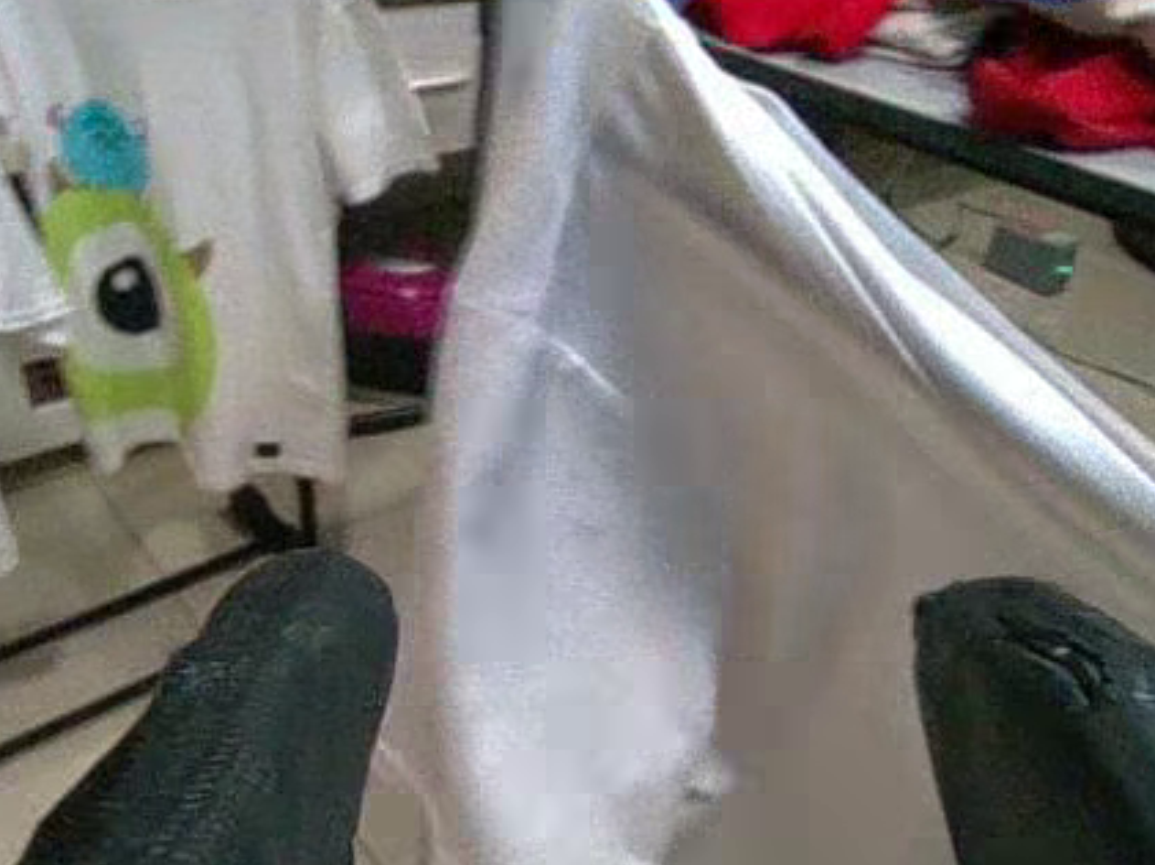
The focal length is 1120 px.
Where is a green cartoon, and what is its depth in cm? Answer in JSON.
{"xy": [141, 352], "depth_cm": 103.7}
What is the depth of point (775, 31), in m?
0.79
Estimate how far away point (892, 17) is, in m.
0.80
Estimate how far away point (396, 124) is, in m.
0.92
